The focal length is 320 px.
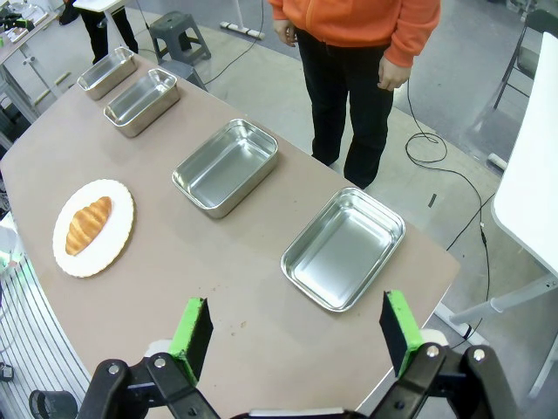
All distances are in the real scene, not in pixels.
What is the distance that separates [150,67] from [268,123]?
1.079 meters

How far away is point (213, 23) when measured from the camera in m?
2.479

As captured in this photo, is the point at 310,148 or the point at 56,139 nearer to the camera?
the point at 56,139

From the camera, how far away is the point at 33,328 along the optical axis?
646mm

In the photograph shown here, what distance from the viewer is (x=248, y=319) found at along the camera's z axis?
48.0 centimetres

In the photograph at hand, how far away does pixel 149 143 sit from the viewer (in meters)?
0.676

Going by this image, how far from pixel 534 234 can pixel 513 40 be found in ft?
9.561

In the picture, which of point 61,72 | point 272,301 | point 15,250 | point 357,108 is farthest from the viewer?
point 61,72

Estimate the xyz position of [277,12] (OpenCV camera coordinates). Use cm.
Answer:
(-0.5, -60.5, 80.6)

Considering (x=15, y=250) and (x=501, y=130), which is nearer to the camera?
(x=15, y=250)

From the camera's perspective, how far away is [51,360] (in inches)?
23.79

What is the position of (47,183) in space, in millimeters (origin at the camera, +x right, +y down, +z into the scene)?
(-613, -85, 673)

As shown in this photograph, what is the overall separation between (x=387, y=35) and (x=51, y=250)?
3.128ft

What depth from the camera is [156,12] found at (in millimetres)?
2840

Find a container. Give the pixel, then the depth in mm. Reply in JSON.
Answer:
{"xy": [343, 247], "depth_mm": 519}

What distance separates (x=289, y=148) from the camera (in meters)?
0.618

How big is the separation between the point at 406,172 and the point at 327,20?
1.098 metres

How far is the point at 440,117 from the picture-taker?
5.628 ft

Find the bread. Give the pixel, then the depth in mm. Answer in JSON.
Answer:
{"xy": [90, 225], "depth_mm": 556}
